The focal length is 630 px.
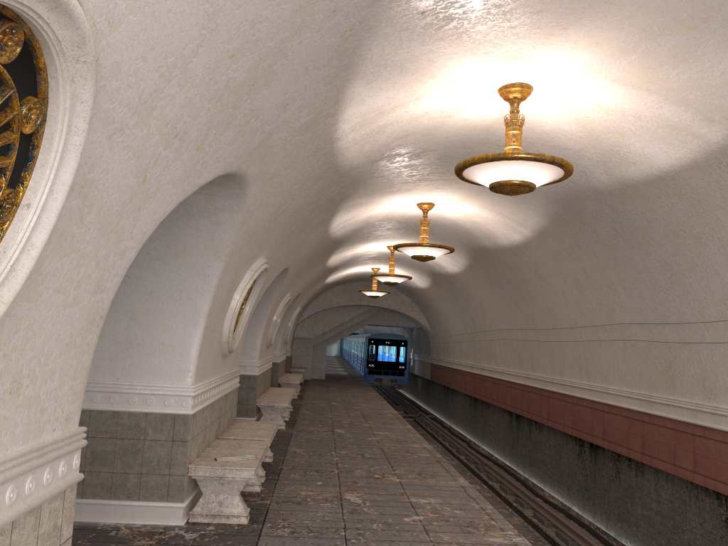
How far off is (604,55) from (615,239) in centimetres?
368

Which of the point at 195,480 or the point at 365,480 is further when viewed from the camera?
the point at 365,480

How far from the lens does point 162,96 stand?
2.62 metres

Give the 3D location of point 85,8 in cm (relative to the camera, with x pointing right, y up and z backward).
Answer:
(-76, 73, -173)

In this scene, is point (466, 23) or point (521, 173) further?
point (521, 173)

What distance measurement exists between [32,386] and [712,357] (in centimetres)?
695

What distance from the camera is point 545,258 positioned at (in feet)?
33.9

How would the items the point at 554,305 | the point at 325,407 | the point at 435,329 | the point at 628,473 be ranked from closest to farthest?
1. the point at 628,473
2. the point at 554,305
3. the point at 325,407
4. the point at 435,329

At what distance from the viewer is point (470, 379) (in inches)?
731

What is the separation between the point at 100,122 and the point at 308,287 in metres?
14.8

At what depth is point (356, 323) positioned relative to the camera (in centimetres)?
2691

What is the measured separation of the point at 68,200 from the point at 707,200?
18.7 feet

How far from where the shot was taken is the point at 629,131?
585cm

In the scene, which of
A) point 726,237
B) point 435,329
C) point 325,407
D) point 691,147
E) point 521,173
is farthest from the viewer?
point 435,329

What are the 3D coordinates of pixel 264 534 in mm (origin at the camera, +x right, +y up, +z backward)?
(-866, -2282, -5506)

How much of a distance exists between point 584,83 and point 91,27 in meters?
4.46

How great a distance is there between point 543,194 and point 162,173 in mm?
6184

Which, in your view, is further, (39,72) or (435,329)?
(435,329)

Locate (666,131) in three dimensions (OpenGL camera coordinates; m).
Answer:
(2.67, 1.24, -5.55)

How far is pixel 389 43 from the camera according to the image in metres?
4.15

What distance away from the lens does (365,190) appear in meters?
8.58

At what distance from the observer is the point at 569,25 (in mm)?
4441

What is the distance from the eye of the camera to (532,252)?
34.6 ft
